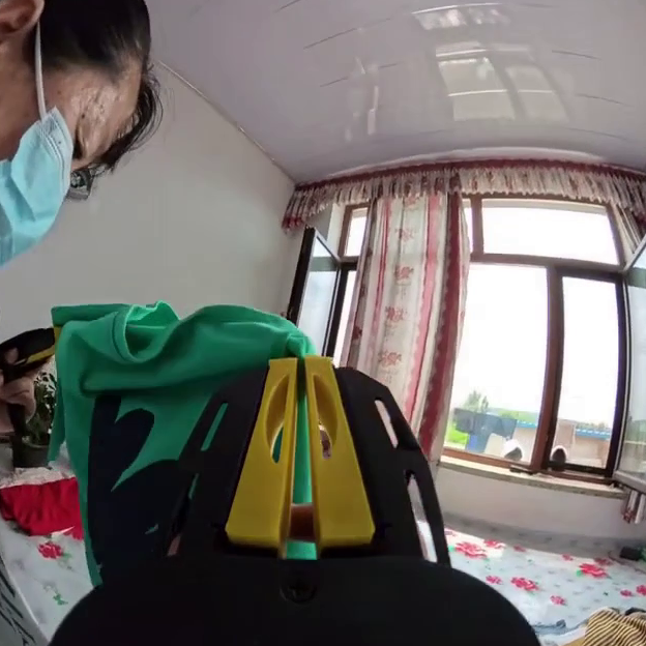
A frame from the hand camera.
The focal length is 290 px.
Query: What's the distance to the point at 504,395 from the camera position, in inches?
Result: around 76.9 in
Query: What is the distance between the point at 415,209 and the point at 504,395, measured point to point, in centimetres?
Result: around 169.1 cm
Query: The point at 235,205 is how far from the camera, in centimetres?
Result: around 252.7 cm
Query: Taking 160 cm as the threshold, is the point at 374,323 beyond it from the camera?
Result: yes
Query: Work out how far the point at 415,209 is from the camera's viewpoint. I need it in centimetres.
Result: around 245.7 cm
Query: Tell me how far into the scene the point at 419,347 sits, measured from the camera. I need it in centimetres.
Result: around 218.4 cm
